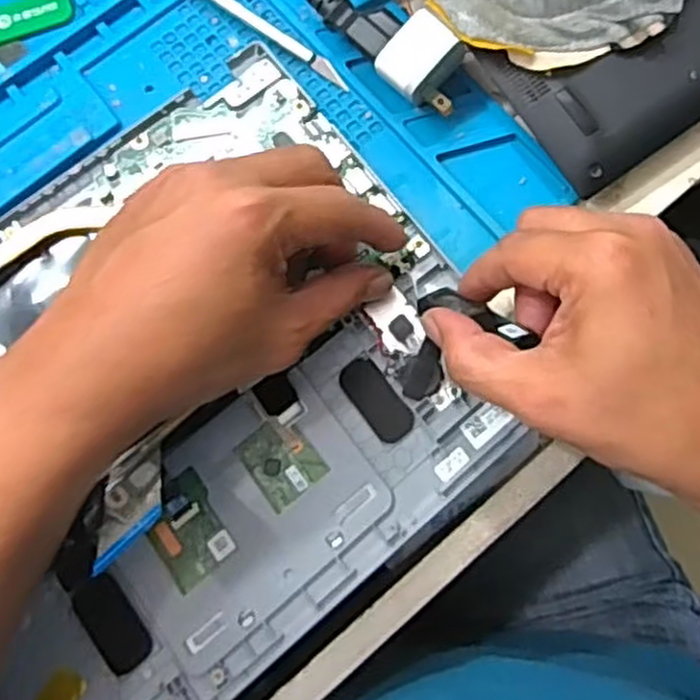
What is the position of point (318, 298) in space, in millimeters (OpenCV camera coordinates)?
(-12, -24, 319)

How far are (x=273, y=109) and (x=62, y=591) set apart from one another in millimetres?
237

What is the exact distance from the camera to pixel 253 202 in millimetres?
271

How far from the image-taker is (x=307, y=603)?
0.362 meters

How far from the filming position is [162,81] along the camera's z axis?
15.60 inches

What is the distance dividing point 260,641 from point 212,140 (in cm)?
22.8

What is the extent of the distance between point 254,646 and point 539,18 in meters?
0.311

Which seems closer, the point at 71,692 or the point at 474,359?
the point at 474,359

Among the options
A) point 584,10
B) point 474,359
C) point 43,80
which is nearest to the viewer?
point 474,359

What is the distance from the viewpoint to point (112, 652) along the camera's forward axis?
0.364 m

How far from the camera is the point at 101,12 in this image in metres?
0.399

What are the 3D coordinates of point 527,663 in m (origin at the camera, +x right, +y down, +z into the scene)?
(0.090, 0.148, 0.419)

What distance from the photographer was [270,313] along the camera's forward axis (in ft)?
0.966

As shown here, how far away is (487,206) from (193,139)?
0.152m

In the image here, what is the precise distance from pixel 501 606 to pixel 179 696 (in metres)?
0.226

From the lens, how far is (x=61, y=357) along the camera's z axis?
0.282 meters

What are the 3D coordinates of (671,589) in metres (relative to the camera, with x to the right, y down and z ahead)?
(0.211, 0.148, 0.532)

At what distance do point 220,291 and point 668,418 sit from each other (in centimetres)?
16.2

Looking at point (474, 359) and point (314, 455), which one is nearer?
point (474, 359)

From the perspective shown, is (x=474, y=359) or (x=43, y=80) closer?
(x=474, y=359)

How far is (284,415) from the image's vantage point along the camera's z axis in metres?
0.369

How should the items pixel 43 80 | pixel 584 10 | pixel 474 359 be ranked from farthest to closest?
1. pixel 43 80
2. pixel 584 10
3. pixel 474 359

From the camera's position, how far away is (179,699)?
0.362 metres
